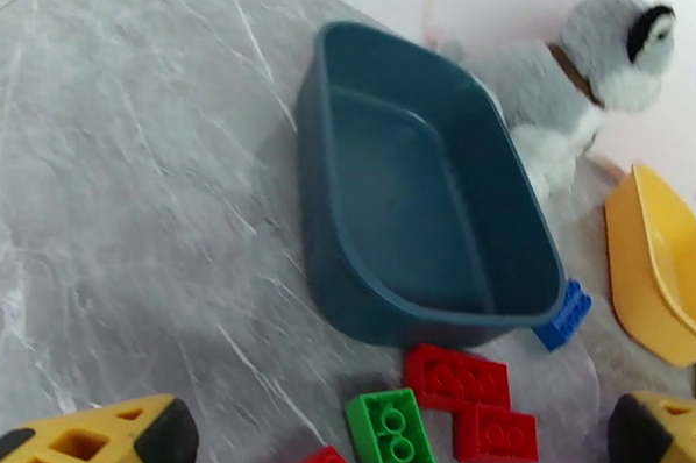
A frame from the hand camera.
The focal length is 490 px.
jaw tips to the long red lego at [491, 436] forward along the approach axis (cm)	10
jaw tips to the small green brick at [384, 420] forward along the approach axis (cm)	9
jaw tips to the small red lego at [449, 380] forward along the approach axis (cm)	12
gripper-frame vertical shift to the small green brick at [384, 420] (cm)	down: 13
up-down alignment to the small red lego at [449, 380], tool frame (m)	down: 0.13
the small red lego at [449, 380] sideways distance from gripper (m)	right: 0.02
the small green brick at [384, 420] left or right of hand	left
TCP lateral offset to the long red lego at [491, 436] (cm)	right: 5
